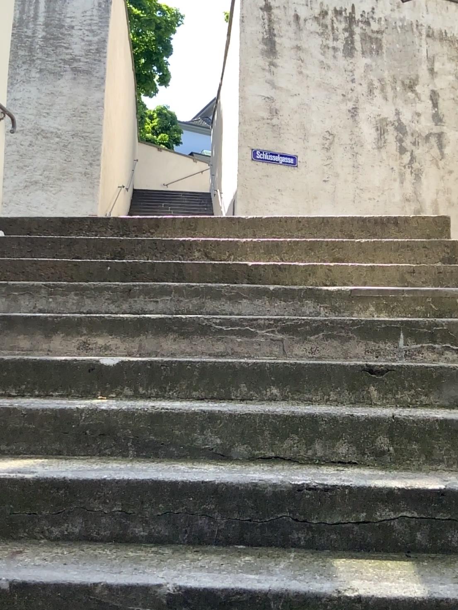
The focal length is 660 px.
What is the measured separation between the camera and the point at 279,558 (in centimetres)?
160

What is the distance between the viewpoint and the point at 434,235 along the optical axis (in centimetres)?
361

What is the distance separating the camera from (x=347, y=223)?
12.7 ft

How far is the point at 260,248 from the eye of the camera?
3583 millimetres

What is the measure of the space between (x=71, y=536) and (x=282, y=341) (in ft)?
3.86

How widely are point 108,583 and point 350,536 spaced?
628 millimetres

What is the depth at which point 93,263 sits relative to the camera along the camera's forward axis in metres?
3.43

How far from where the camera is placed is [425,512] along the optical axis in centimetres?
170

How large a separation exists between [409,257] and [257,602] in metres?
2.34

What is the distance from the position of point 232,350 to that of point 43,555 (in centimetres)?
114

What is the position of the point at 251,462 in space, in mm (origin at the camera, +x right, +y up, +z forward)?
(65, -453, 1916)

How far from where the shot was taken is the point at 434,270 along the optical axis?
3.28 meters

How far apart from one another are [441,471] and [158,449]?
2.68 ft

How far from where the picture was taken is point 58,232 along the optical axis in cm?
392

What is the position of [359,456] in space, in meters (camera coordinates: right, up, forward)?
(0.38, -0.44, 1.95)

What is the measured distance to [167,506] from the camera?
1.75 m

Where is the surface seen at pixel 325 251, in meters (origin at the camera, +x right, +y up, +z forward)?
(0.52, 0.29, 3.51)
